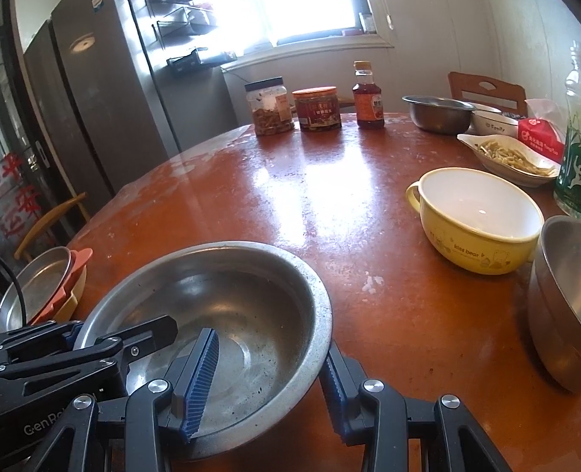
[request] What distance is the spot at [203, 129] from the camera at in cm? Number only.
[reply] 111.1
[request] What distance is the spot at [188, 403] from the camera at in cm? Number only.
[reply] 6.6
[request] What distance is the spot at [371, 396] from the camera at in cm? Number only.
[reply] 7.0
